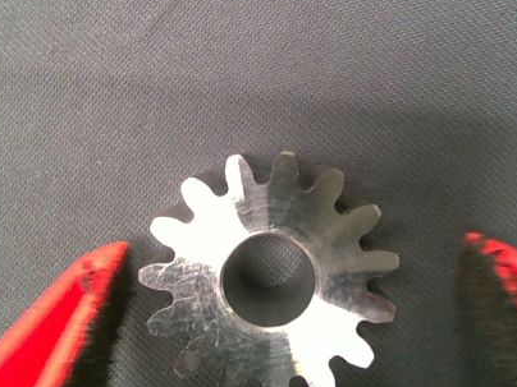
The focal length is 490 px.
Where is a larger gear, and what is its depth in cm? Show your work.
Location: (296, 348)
Edges: (157, 264), (381, 296)
Apparent size = sqrt((381 - 157)^2 + (296 - 264)^2) = 226 px
True size: about 4.2 cm
Distance from the camera = focal length * true size / apparent size = 490 * 4.2 / 226 = 9.1 cm
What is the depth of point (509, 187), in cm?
10.2
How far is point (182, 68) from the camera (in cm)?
10.3
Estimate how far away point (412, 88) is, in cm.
10.3
